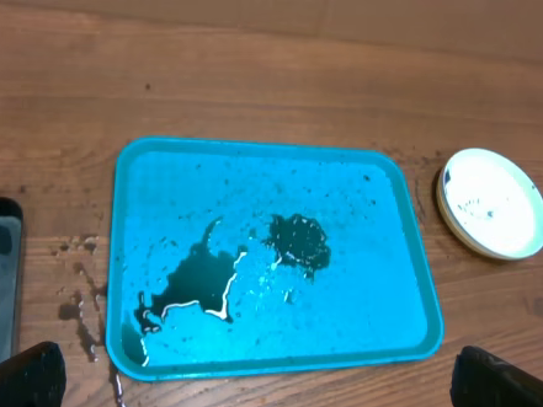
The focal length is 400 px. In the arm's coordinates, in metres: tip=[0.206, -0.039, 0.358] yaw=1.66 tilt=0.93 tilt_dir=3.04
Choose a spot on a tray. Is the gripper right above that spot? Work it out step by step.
Tray: pixel (272, 278)
Spot straight below the gripper: (167, 401)
Gap right in the picture ≈ 0.114 m
Gap up in the picture ≈ 0.141 m
Picture right, in the arm's axes = (cos(yaw), sin(yaw)) = (cos(1.66), sin(1.66)) = (-0.089, 0.996)
Picture up, in the arm's axes = (-sin(yaw), cos(yaw)) = (-0.996, -0.089)
Move = gap right * picture right + gap up * picture up = 0.114 * (-0.089, 0.996) + 0.141 * (-0.996, -0.089) = (-0.151, 0.101) m
Target = tip + move = (0.206, -0.039) + (-0.151, 0.101) = (0.055, 0.062) m
Distance to move = sqrt((-0.151)^2 + 0.101^2) = 0.182 m
Lined up (within 0.02 m)? 0.182 >= 0.02, so no
